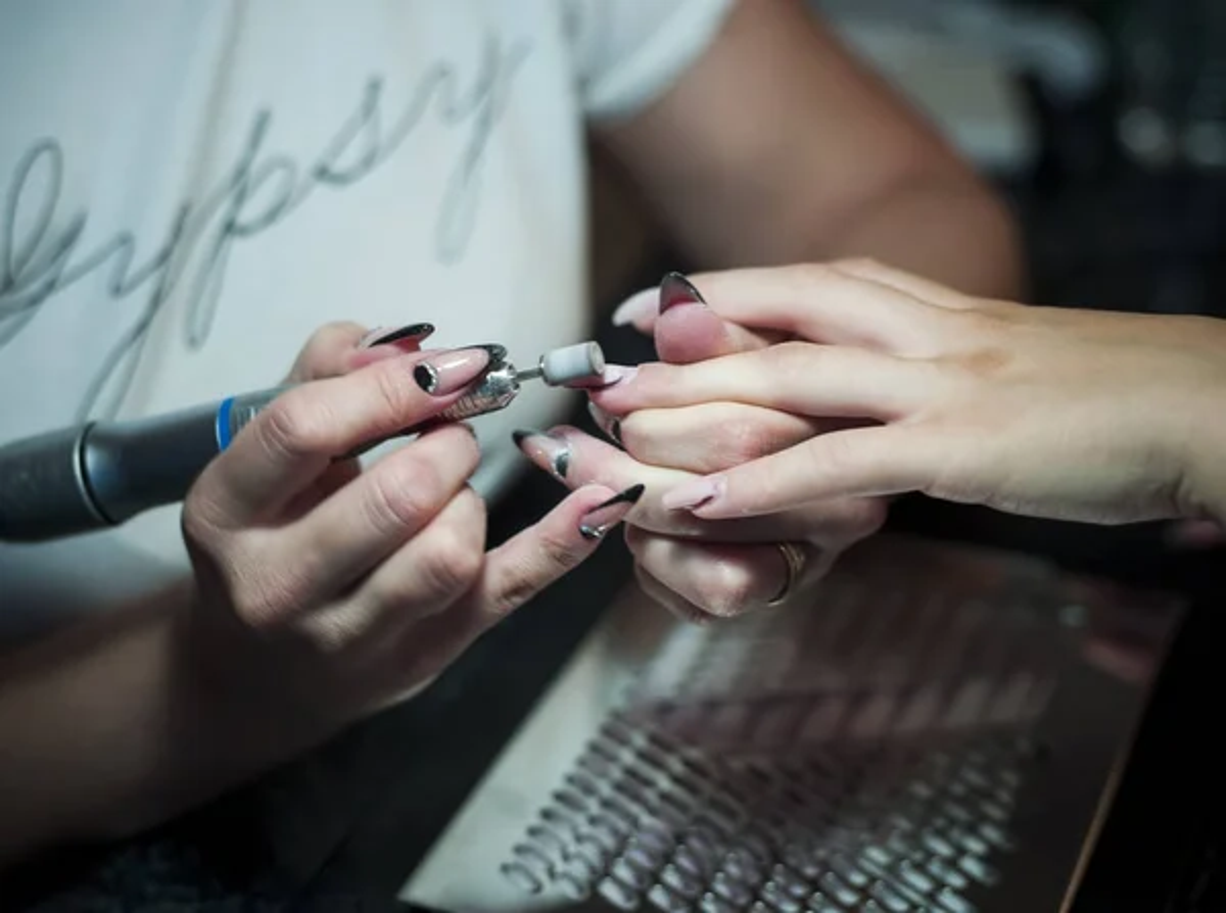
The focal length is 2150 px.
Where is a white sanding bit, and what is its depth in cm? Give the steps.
Position in the image: (569, 366)
Opposite edges: (515, 376), (603, 358)
Apparent size = √((603 − 515)² + (376 − 358)²) = 90 px
Physical size ≈ 2.3 cm
Depth = focal length × physical size / apparent size = 2150 × 2.3 / 90 = 54.9 cm
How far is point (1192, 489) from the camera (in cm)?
55.3
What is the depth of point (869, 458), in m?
0.544
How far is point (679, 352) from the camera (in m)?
0.576
